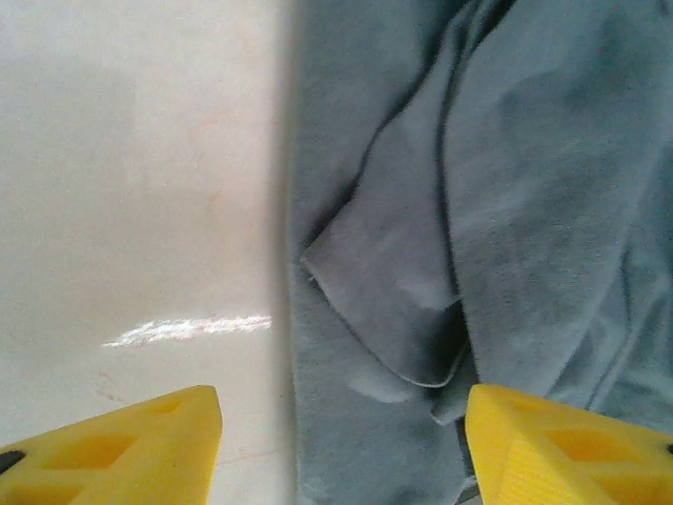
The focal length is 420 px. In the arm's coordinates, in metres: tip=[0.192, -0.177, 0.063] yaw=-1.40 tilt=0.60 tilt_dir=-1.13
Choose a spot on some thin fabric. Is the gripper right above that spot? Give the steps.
Thin fabric: pixel (480, 234)
Spot straight below the gripper: (260, 326)
Error right in the image ≈ 0.087 m
Error up in the image ≈ 0.020 m
Image right, in the arm's axes = (cos(yaw), sin(yaw)) = (cos(-1.40), sin(-1.40)) = (0.170, -0.985)
Image up, in the arm's axes = (-sin(yaw), cos(yaw)) = (0.985, 0.170)
Move = error right × image right + error up × image up = 0.087 × (0.170, -0.985) + 0.020 × (0.985, 0.170) = (0.034, -0.082) m
Goal = tip + move = (0.192, -0.177) + (0.034, -0.082) = (0.226, -0.259) m
Distance to move = √(0.034² + (-0.082)²) = 0.089 m
Lined up (within 0.02 m)? 0.089 ≥ 0.02, so no
